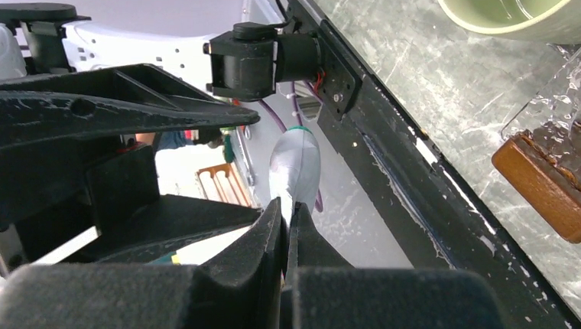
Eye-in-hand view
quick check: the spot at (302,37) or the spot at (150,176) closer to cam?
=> The spot at (150,176).
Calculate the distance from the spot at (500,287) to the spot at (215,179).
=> 275.9 cm.
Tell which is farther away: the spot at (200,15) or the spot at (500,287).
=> The spot at (200,15).
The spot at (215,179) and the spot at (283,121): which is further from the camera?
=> The spot at (215,179).
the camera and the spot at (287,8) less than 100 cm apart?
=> Yes.
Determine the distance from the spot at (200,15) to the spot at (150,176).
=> 54.6 cm.
